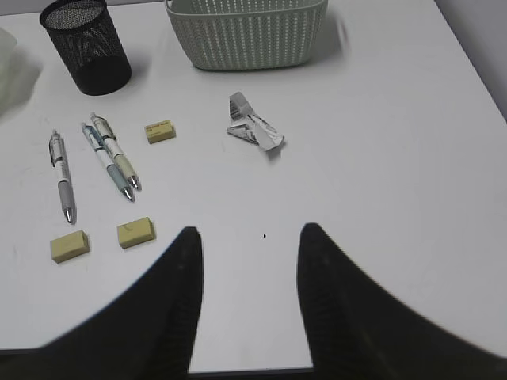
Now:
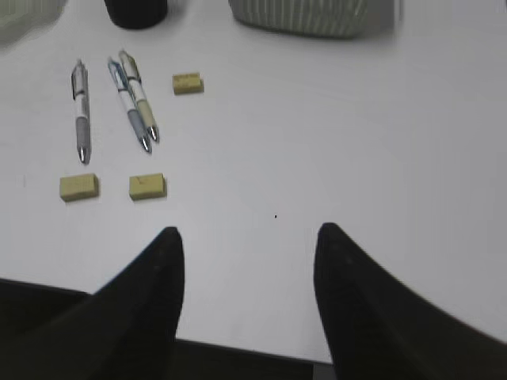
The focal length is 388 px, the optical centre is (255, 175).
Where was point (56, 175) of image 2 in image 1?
[46, 239]
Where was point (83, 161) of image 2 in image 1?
[70, 221]
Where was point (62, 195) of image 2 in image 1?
[54, 257]
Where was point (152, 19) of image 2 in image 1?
[119, 84]
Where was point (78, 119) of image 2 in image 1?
[59, 183]
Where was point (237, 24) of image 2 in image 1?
[198, 71]
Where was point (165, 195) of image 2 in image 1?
[154, 237]
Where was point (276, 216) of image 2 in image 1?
[264, 236]
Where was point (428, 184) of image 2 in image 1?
[401, 178]
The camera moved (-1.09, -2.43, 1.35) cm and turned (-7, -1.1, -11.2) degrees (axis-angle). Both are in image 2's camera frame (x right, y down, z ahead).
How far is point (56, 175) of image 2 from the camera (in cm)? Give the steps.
In image 1: (46, 239)
Lens distortion: small
Without the rotation = (46, 239) rotated by (7, 1.1, 11.2) degrees = (53, 151)
Shift in y = 151 − 175 = -24 px
Pixels from centre = 151 − 175 = -24 px
Depth = (focal length × move down − pixels from centre × move ahead) ÷ shift = (388 × (-2.43) − (-24) × 1.35) ÷ (-24) = (-942.84 − (-32.4)) ÷ (-24) = -910.44 ÷ (-24) = 37.9 cm
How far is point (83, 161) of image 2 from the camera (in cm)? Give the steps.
In image 1: (70, 221)
Lens distortion: small
Without the rotation = (70, 221) rotated by (7, 1.1, 11.2) degrees = (79, 138)
Shift in y = 138 − 161 = -23 px
Pixels from centre = 138 − 175 = -37 px
Depth = (focal length × move down − pixels from centre × move ahead) ÷ shift = (388 × (-2.43) − (-37) × 1.35) ÷ (-23) = (-942.84 − (-49.95)) ÷ (-23) = -892.89 ÷ (-23) = 38.8 cm
